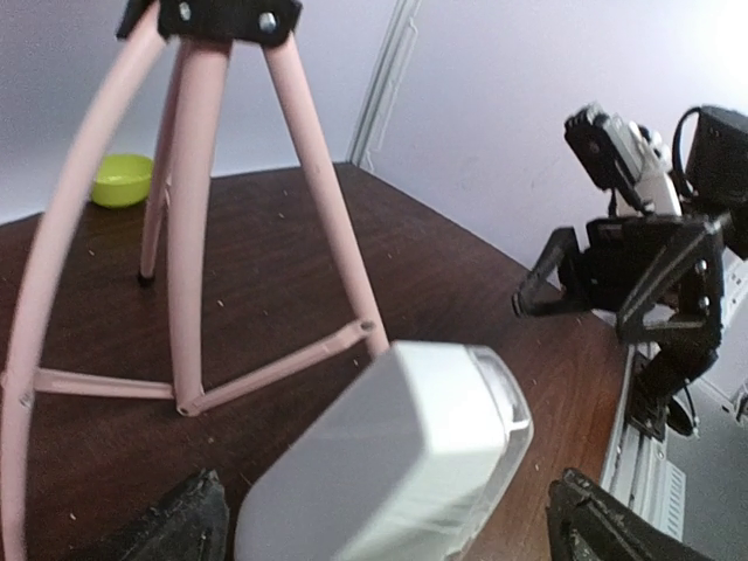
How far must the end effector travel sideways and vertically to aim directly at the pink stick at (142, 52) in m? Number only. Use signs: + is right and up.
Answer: -0.081, 0.119
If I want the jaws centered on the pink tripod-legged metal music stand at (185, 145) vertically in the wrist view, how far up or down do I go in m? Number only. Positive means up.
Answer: 0.084
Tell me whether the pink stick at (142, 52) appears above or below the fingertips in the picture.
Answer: above
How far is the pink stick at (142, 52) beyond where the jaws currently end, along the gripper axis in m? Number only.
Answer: 0.055
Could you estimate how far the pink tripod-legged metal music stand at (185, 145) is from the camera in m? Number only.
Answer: 0.142
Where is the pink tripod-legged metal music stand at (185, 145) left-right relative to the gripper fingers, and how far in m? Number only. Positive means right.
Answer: -0.085
